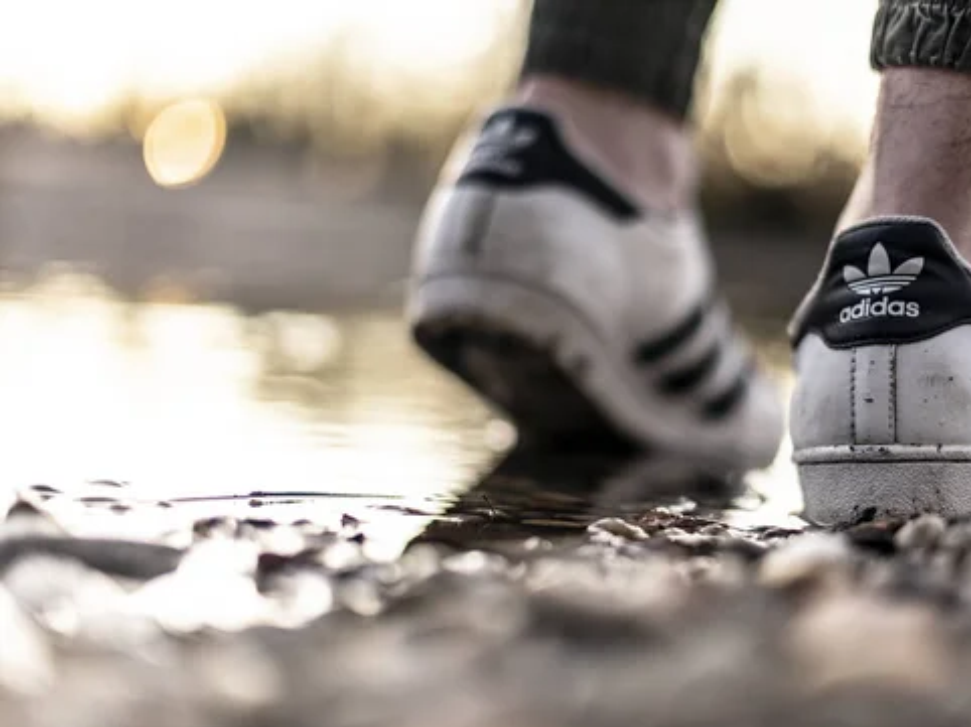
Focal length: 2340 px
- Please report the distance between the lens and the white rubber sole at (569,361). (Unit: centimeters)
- The z-distance from the camera to the white rubber sole at (569,361) is 92.5 cm.
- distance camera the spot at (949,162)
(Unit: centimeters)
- The z-distance from the camera to the spot at (949,162) is 73.9 cm.
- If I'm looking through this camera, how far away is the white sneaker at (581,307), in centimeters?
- The camera sees the white sneaker at (581,307) at a depth of 92.3 cm.
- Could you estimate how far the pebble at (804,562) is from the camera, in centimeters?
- Relative to the camera, the pebble at (804,562) sits at a depth of 57.8 cm.
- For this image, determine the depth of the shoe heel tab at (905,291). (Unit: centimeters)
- Along the camera's viewing axis, the shoe heel tab at (905,291) is 72.7 cm out.
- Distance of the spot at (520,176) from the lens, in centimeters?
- The spot at (520,176) appears at a camera distance of 92.3 cm.
